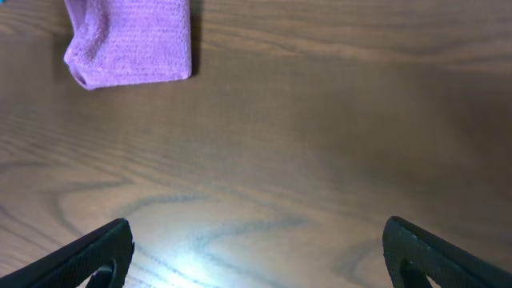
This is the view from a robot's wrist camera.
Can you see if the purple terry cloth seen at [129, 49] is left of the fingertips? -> Yes
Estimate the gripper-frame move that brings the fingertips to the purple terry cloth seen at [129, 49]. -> 14.7 cm to the left, then 4.6 cm up, then 24.5 cm forward
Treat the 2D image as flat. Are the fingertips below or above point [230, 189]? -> Below
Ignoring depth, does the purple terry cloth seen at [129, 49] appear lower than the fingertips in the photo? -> No
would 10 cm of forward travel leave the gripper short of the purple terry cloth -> Yes
